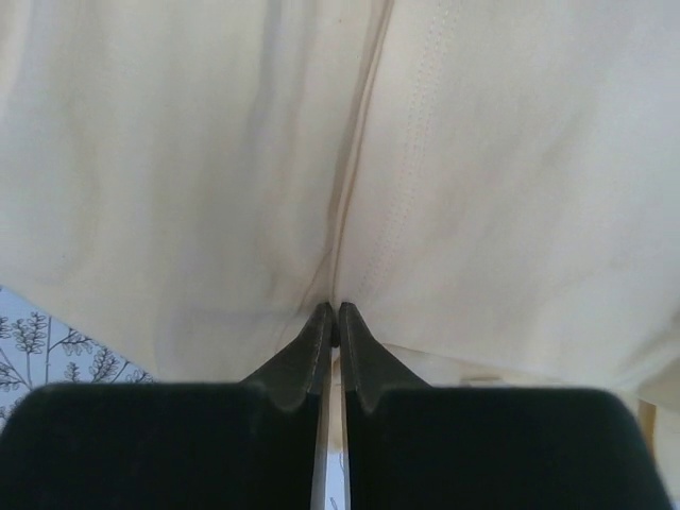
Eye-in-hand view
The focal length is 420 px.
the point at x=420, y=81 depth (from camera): 5.7 inches
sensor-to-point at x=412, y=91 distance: 5.7 inches
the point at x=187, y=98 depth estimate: 5.8 inches
